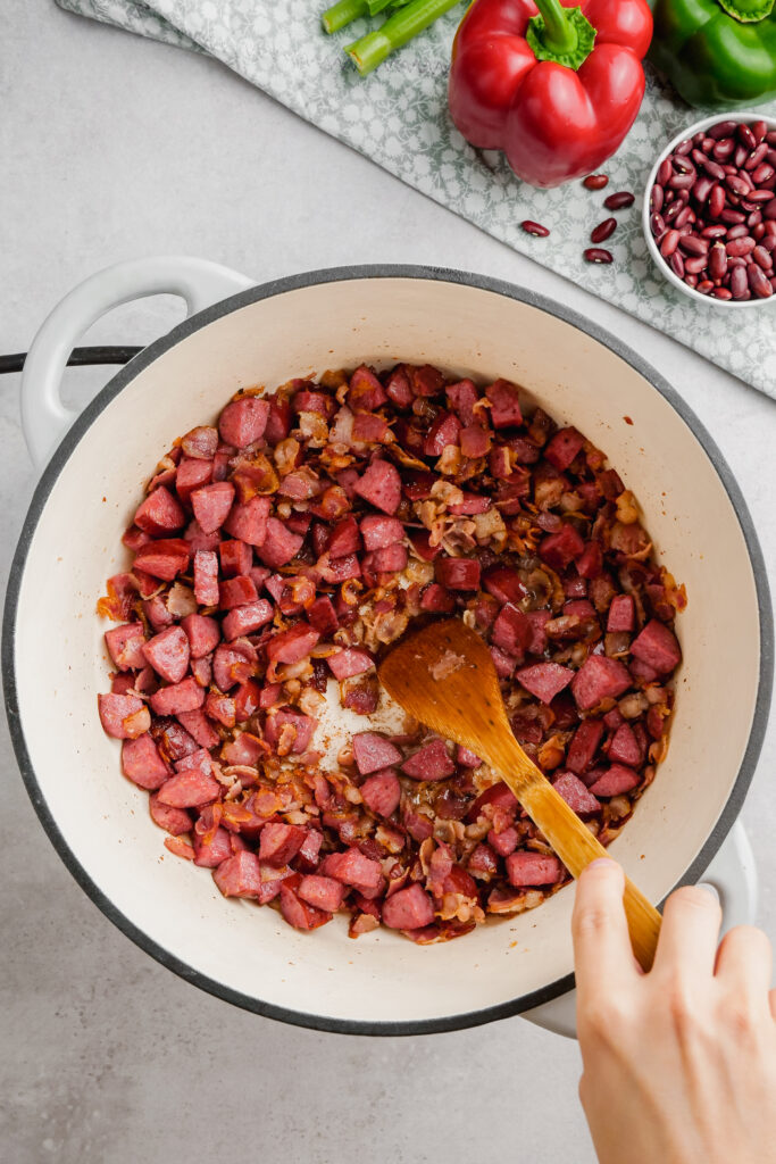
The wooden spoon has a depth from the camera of 53.3 cm.
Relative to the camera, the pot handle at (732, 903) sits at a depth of 50.2 cm.
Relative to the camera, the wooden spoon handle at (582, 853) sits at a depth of 47.0 cm.
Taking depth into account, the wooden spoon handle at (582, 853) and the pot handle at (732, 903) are 7.2 cm apart.
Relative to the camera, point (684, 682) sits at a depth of 54.1 cm.
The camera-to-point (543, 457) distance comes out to 56.2 cm.
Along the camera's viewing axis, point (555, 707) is 56.9 cm out.
